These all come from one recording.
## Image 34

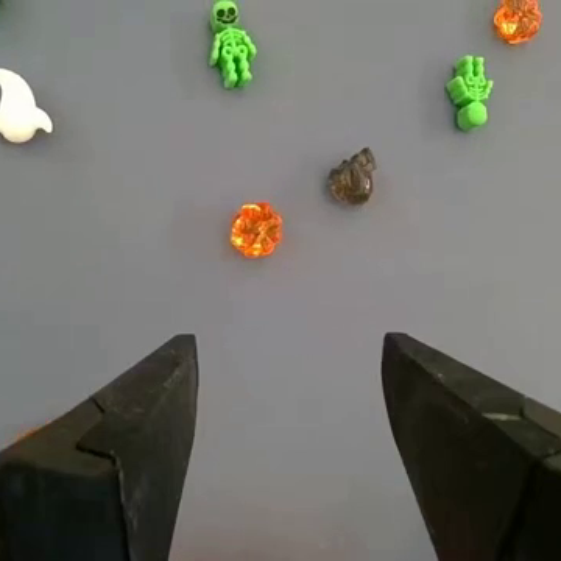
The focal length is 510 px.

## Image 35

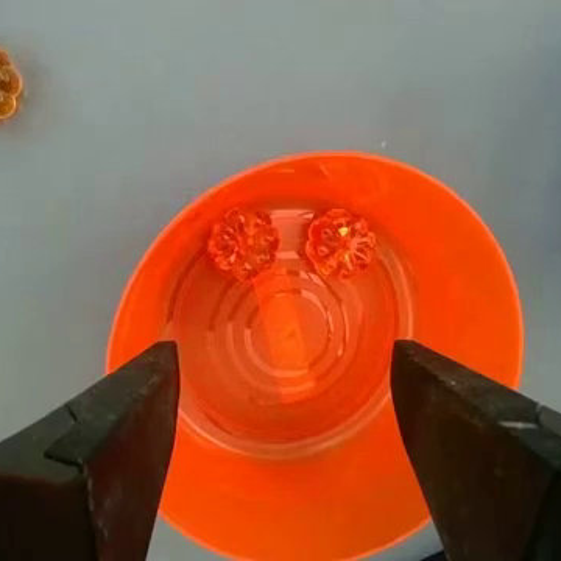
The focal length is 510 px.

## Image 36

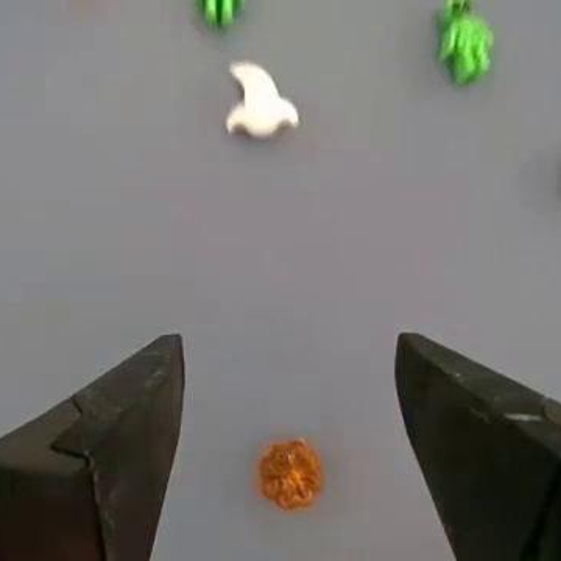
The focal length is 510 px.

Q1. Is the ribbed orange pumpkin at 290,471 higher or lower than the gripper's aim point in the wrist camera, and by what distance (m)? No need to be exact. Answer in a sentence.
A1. Jog 0.06 meters down.

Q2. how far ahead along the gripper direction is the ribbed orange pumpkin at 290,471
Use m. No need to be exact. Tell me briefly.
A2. Something like 0.04 meters.

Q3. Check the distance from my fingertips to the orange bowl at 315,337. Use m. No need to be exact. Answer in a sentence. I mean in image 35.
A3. The fingertips are 0.07 meters from the orange bowl at 315,337.

